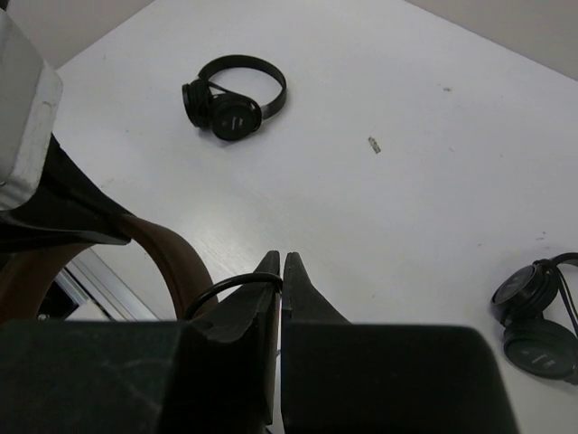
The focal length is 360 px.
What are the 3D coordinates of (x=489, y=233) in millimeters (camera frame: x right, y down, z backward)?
(259, 26, -473)

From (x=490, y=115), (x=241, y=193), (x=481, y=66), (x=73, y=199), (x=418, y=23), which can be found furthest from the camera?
(x=418, y=23)

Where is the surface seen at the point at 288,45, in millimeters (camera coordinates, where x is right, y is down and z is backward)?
(-15, -302, -632)

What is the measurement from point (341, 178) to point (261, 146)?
13.3 centimetres

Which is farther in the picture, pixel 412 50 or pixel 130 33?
pixel 130 33

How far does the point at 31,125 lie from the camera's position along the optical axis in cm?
8.9

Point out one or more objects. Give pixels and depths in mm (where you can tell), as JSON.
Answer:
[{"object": "thin black cable", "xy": [244, 278]}, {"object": "headband", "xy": [172, 262], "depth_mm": 194}]

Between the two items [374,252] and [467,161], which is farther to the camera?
[467,161]

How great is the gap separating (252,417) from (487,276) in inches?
18.03

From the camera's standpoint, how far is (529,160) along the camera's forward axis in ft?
1.693

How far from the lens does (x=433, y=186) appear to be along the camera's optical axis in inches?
19.89

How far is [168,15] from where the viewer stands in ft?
2.234

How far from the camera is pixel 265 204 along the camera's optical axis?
50.5 centimetres

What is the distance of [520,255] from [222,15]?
25.63 inches

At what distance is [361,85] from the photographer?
588 millimetres

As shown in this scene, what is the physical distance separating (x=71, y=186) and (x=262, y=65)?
49.0 centimetres

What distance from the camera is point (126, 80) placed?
0.615m

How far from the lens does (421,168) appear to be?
518 millimetres
